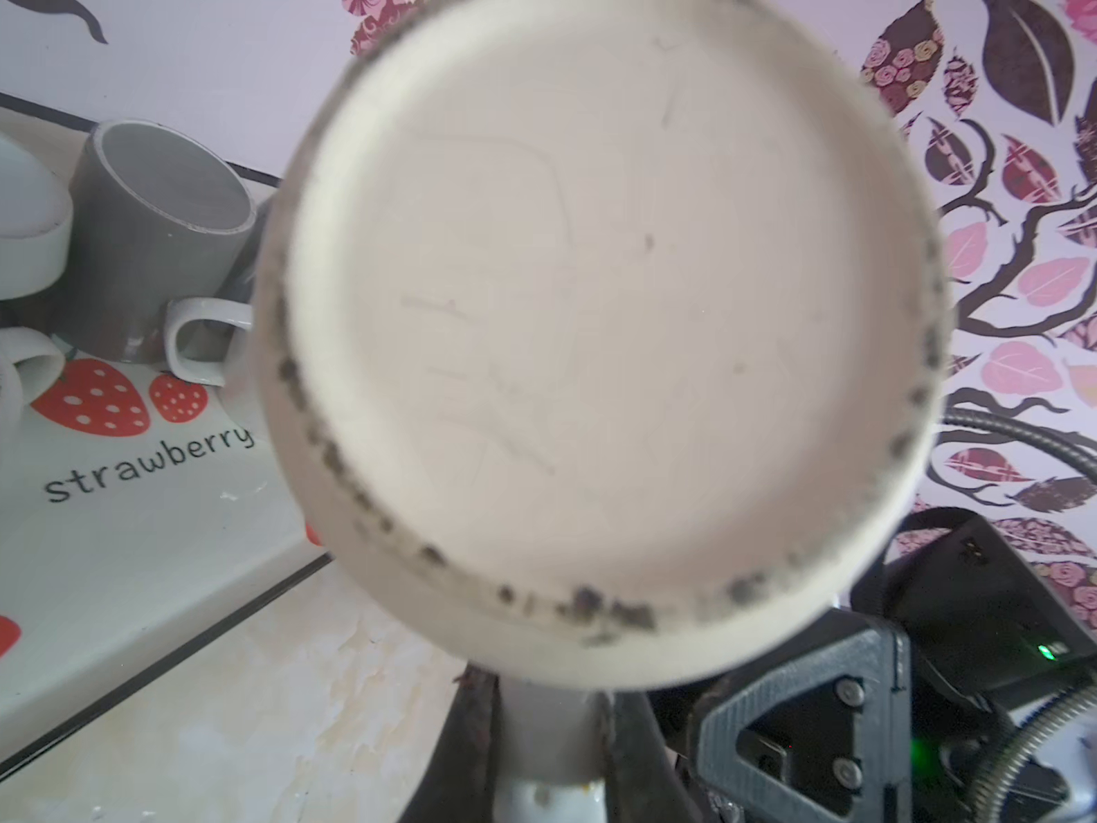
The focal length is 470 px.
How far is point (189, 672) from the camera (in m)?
0.24
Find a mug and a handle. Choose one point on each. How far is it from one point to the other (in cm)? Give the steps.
Mug: at (166, 214), depth ≈ 23.6 cm
Handle: at (189, 309), depth ≈ 26.6 cm
Difference in the image plane ≈ 4.1 cm
Depth difference = 26.6 - 23.6 = 3.0 cm
Straight-line distance = √(difference in the image plane² + depth difference²) = √(4.1² + 3.0²) = 5.1 cm
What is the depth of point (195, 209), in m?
0.25
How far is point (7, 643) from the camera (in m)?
0.20
